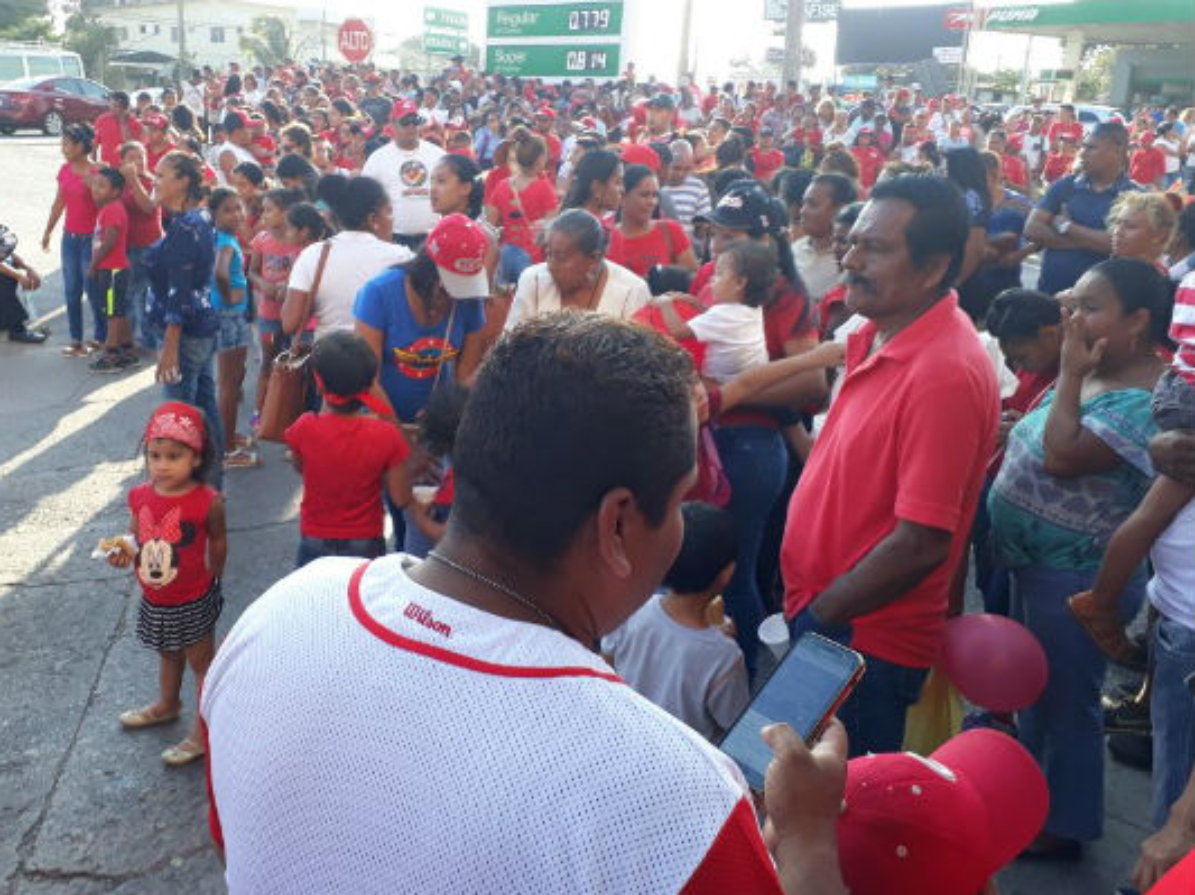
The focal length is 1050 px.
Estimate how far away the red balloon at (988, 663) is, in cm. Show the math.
Edge pixels: (939, 664), (1048, 664)
Actual size ≈ 27.5 cm
Size in pixels = 1048 − 939 = 109 px
Depth = focal length × actual size ÷ size in pixels = 1050 × 27.5 ÷ 109 = 264.9 cm
